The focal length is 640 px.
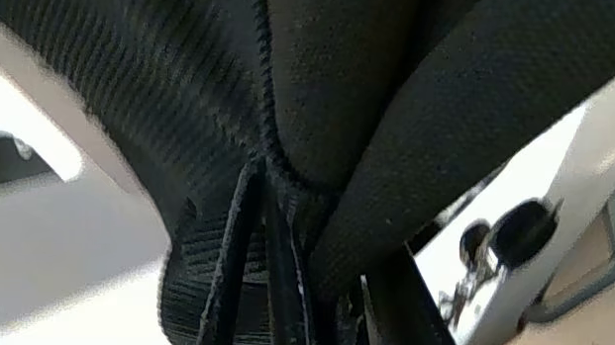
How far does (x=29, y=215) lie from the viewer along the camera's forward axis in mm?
212

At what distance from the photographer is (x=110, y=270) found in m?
0.214

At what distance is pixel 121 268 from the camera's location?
0.714ft

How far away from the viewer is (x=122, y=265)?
21.8 centimetres

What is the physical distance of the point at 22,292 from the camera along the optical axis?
19.0cm

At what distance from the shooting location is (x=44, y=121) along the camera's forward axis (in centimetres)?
24.6

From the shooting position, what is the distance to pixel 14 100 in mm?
247
